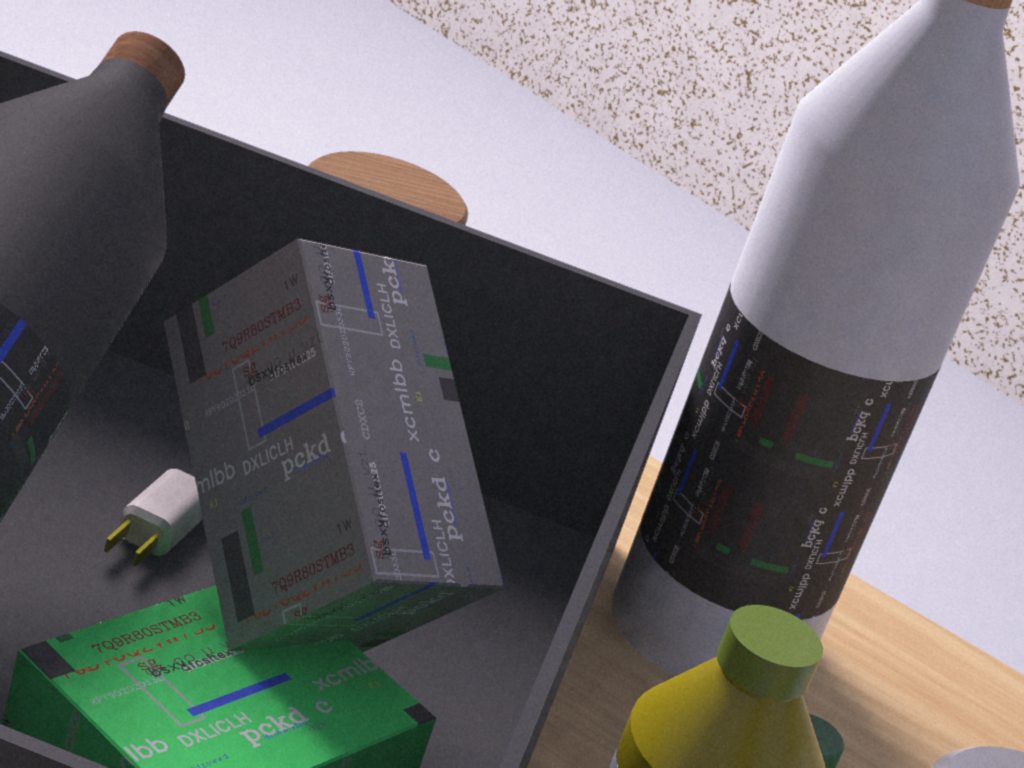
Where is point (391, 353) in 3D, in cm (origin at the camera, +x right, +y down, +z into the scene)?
(-4.2, -1.1, 77.5)

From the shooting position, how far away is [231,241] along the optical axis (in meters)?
0.956

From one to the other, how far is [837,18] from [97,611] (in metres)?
2.746

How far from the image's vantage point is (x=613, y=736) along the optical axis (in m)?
0.862

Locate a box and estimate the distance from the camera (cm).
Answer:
(330, 451), 74.2 cm

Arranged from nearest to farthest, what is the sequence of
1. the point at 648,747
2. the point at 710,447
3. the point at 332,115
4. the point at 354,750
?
the point at 648,747
the point at 354,750
the point at 710,447
the point at 332,115

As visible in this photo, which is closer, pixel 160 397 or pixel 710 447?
pixel 710 447

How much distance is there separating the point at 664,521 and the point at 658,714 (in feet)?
0.699

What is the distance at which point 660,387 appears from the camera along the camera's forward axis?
2.815 ft

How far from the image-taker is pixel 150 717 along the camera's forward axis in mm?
723

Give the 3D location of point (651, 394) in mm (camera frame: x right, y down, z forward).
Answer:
(59, 4, 940)

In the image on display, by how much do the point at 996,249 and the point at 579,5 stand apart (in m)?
0.866

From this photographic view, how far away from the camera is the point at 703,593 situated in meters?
0.889

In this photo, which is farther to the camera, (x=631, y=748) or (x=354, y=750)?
(x=354, y=750)

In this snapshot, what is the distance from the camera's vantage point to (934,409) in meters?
3.240

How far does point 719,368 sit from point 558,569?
0.132 m

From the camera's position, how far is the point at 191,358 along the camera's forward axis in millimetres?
792

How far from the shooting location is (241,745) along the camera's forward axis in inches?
28.51
